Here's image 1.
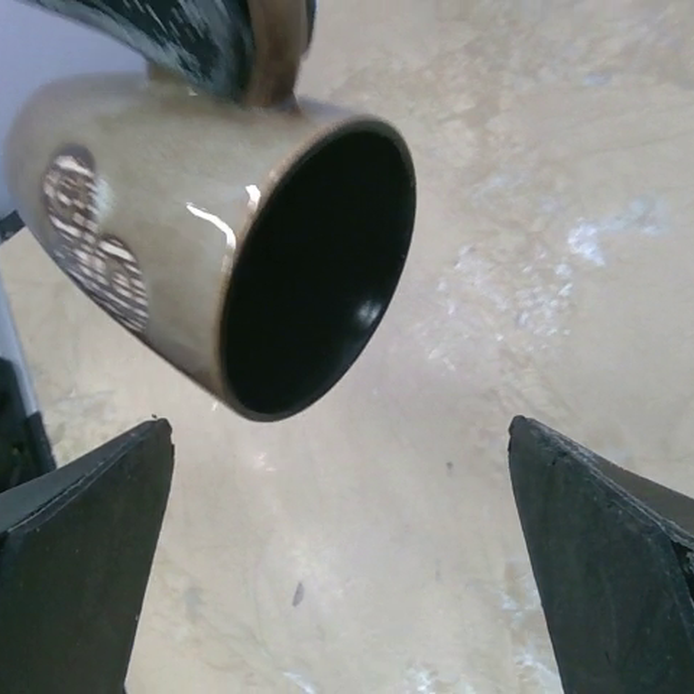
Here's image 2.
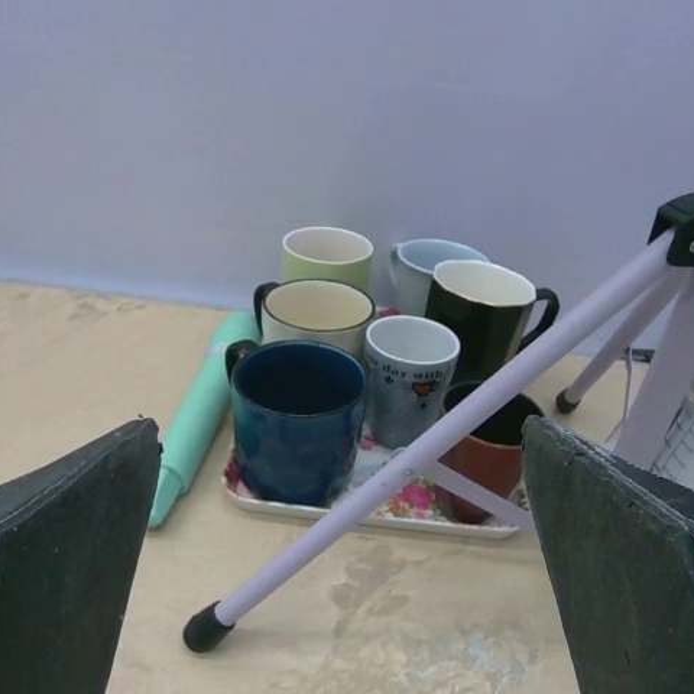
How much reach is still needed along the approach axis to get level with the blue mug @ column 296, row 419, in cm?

Looking down the gripper's axis, the fingertips are behind the blue mug @ column 296, row 419 by 15.0 cm.

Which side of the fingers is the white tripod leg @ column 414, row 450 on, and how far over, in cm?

The side offset from the fingertips to the white tripod leg @ column 414, row 450 works out to 3.5 cm to the right.

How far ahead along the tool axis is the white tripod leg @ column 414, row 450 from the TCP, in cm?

The approach depth from the fingertips to the white tripod leg @ column 414, row 450 is about 8.5 cm.

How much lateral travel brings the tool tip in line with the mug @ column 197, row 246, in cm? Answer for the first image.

The lateral shift required before the jaws line up with the mug @ column 197, row 246 is 2.3 cm to the left.

